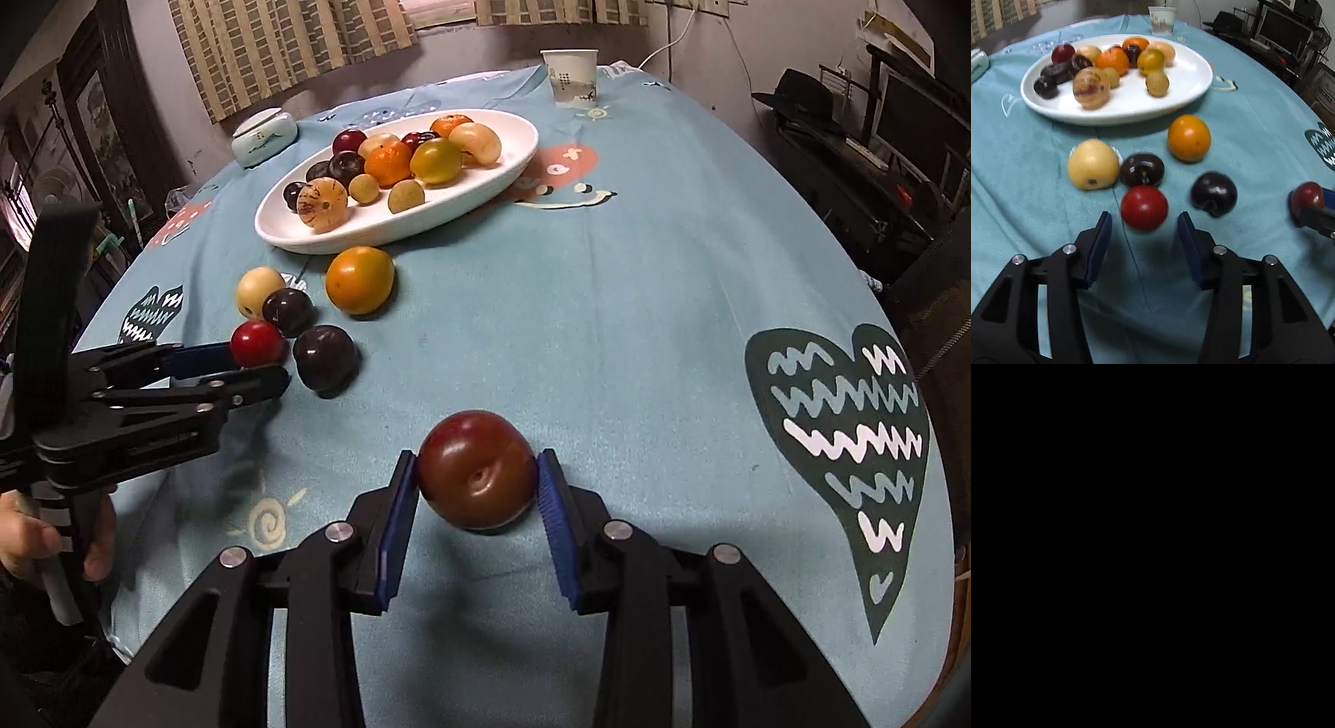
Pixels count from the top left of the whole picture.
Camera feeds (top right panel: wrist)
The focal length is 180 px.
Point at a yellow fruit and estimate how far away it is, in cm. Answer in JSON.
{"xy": [1093, 164], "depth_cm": 11.8}
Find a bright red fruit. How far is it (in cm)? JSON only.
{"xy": [1144, 208], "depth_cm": 10.3}
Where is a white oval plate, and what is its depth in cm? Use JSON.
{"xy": [1183, 87], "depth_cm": 21.0}
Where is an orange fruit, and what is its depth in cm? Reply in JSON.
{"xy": [1188, 138], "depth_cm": 13.4}
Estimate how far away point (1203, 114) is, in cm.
19.0
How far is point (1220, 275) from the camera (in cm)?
6.1
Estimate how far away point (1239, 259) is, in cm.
6.6
